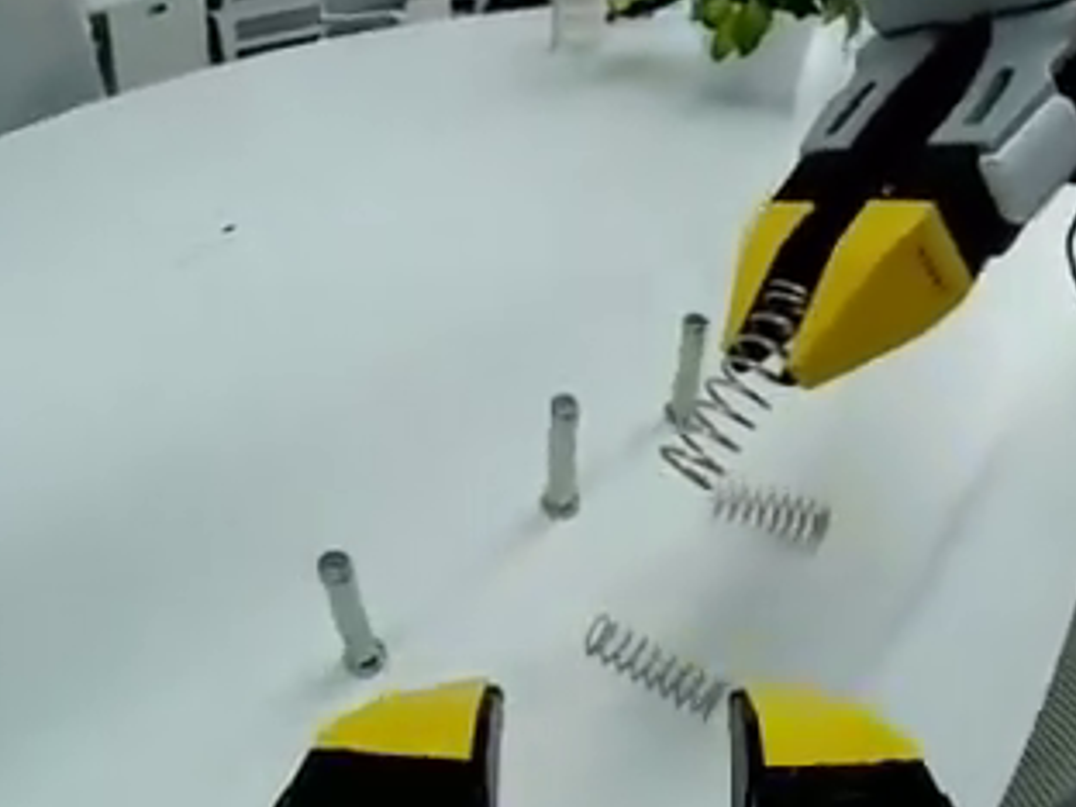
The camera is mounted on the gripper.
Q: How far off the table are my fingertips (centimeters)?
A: The tips are 12.3 cm up.
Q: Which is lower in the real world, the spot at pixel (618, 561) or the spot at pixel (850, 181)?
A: The spot at pixel (618, 561) is lower.
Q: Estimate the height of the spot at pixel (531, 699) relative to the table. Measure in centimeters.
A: Its height is 0.0 cm.
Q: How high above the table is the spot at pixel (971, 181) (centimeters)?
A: Its height is 18.9 cm.
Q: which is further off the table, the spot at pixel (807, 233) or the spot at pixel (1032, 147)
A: It's the spot at pixel (1032, 147).
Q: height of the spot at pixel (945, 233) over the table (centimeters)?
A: It's 17.9 cm up.
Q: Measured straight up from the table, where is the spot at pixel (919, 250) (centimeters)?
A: It's 17.5 cm up.
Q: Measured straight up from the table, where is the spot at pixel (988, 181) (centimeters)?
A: It's 19.0 cm up.
